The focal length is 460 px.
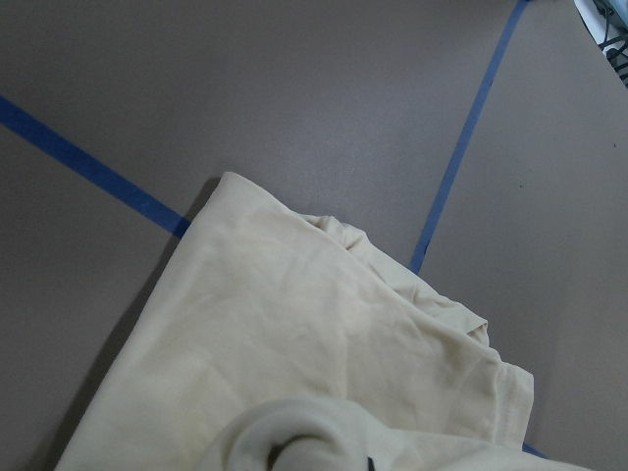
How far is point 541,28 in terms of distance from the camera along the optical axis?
411mm

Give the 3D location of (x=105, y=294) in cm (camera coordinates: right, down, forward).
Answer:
(-9.4, 2.6, 20.6)

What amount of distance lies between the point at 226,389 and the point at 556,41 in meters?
0.42

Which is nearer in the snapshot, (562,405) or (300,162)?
(300,162)

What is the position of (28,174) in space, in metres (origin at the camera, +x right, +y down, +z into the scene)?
(-0.122, -0.027, 0.194)

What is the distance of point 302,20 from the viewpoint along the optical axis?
0.28 metres

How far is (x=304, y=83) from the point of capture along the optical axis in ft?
0.90

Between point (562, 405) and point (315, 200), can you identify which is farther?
point (562, 405)

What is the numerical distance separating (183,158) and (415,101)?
0.568 ft

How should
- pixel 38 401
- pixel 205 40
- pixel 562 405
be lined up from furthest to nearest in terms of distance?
pixel 562 405 > pixel 205 40 > pixel 38 401

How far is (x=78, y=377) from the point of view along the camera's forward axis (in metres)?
0.20

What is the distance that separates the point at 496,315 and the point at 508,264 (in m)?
0.04

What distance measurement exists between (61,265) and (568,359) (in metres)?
0.39

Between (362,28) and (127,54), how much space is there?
0.15 meters

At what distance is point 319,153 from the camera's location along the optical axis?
275mm

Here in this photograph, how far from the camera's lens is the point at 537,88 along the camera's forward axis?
0.40 metres

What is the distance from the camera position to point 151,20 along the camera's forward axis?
0.747 feet

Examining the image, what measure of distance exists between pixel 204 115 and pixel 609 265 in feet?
1.34

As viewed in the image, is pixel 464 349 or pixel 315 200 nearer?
pixel 315 200

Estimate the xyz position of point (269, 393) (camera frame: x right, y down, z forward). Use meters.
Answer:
(-0.023, 0.078, 0.229)

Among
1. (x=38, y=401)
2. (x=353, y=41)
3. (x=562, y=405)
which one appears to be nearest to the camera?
(x=38, y=401)

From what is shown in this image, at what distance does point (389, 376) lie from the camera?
27.7 centimetres

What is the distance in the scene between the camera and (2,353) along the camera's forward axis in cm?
18.3
